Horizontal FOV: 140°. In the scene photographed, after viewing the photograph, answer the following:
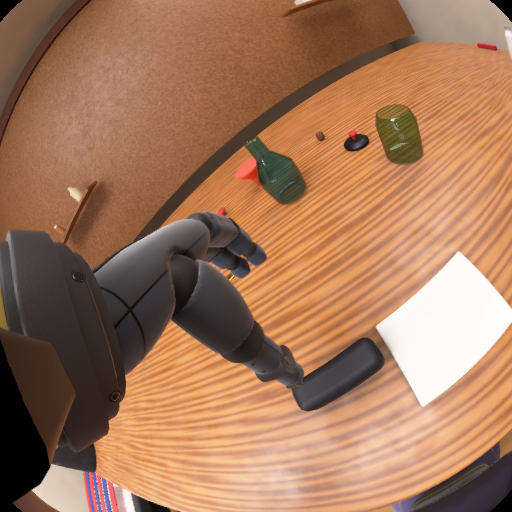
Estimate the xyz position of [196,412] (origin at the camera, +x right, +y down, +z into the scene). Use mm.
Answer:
(-130, 341, 354)

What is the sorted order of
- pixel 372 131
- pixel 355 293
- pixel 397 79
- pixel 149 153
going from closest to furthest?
pixel 355 293 < pixel 372 131 < pixel 397 79 < pixel 149 153

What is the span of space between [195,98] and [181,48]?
409 millimetres

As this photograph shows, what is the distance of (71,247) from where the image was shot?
1.44 metres

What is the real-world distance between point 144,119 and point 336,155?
130.6cm

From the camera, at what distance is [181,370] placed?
45.4 centimetres

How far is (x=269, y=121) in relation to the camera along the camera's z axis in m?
1.94

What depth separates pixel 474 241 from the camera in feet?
0.65

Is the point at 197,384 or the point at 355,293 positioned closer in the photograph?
the point at 355,293

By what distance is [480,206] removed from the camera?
7.99 inches

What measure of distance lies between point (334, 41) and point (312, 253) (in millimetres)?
1816

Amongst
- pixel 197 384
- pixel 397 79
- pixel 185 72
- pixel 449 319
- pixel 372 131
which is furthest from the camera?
pixel 185 72

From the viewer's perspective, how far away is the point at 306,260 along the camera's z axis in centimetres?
40.6

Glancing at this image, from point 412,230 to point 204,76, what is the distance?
148.5 centimetres

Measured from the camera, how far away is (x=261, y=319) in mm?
397

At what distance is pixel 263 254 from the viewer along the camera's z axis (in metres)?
0.18

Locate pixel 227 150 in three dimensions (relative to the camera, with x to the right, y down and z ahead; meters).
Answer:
(-0.309, -1.142, 2.053)

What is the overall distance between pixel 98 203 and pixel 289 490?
1922 millimetres

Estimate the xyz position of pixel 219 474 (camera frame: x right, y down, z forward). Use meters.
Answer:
(-0.069, 0.414, 0.235)

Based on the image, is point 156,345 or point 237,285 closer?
point 237,285

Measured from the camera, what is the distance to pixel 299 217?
485mm

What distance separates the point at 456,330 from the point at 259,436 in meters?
0.34

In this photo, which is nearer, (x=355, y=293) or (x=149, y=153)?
(x=355, y=293)
